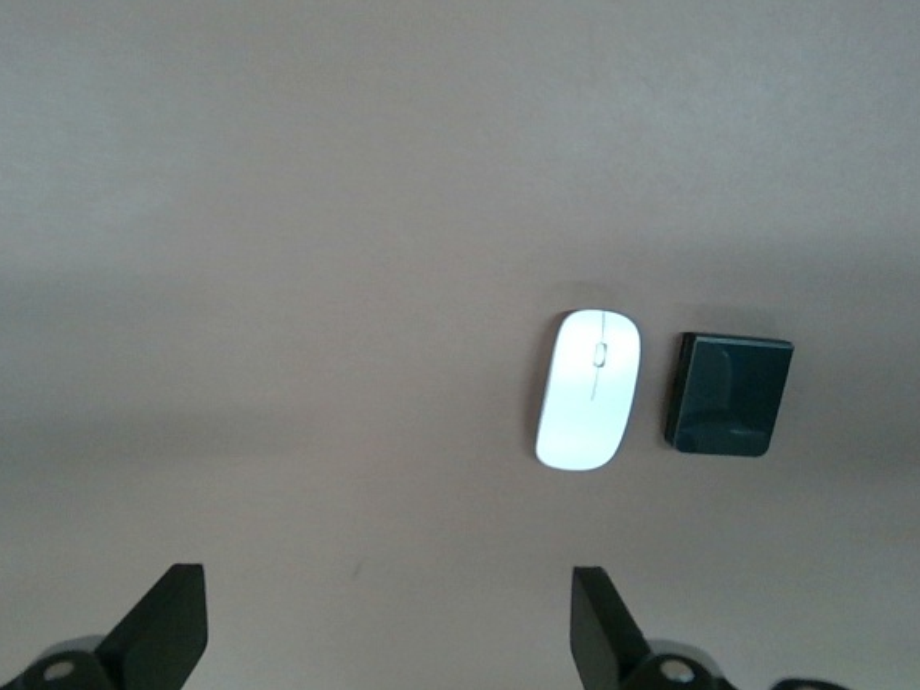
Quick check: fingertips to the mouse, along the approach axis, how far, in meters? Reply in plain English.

0.240 meters from the fingertips.

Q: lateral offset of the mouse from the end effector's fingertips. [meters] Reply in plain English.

Estimate: 0.117 meters to the right.

